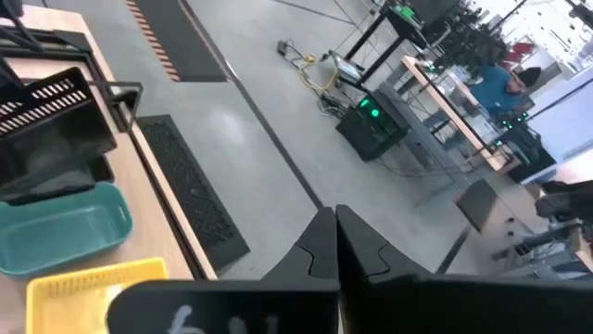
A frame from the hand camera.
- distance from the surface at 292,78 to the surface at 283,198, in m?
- 1.55 m
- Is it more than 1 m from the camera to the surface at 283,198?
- Yes
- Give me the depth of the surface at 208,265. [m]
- 0.59 m
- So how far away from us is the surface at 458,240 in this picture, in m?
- 3.13 m
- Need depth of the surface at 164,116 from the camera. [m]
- 1.11 m
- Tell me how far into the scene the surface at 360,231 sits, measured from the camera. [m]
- 0.08 m
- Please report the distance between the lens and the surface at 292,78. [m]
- 3.10 m
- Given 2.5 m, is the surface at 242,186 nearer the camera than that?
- Yes
